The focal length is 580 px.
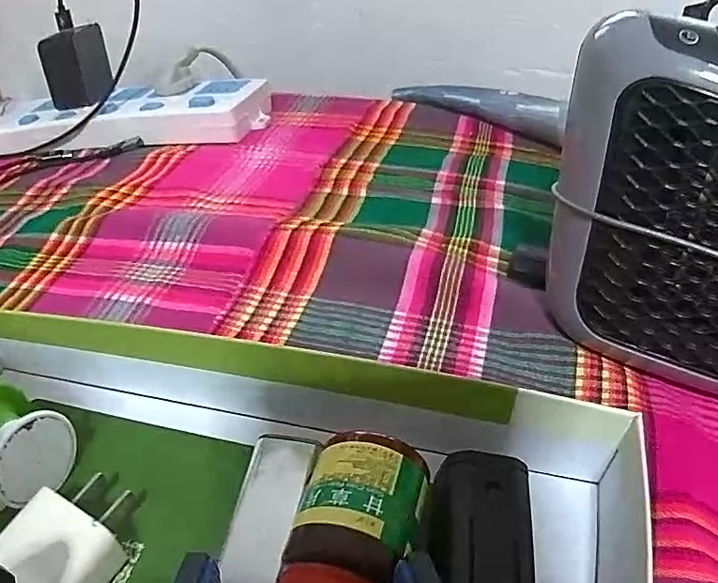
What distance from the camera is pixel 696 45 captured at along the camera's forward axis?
0.465 ft

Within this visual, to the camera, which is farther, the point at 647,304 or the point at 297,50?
the point at 297,50

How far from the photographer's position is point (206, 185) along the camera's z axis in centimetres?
33.0

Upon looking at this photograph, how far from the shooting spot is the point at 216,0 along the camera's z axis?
1.710ft

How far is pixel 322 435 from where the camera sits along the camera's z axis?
0.177 m

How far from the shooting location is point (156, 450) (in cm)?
17.6

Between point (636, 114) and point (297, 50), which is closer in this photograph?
point (636, 114)

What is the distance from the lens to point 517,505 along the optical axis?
5.47 inches

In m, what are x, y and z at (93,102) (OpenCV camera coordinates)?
(-0.202, -0.160, 0.409)

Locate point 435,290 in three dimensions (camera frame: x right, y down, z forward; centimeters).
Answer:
(3.2, -0.1, 24.2)

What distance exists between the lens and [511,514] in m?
0.136

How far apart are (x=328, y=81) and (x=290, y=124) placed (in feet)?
0.584

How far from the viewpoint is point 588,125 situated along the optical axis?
171 mm

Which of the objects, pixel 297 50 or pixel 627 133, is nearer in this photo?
pixel 627 133

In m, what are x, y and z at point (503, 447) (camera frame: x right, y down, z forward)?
(0.044, 0.045, 0.165)

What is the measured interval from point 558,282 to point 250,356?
11.4cm

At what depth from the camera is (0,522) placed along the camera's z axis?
0.151 m

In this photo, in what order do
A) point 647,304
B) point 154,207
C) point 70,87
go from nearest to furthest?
point 647,304, point 154,207, point 70,87

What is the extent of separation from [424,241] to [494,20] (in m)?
0.341

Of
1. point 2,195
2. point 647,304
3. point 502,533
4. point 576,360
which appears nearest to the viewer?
point 502,533

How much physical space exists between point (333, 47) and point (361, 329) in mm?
403

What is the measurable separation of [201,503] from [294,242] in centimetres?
13.4

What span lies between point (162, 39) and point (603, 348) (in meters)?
0.539
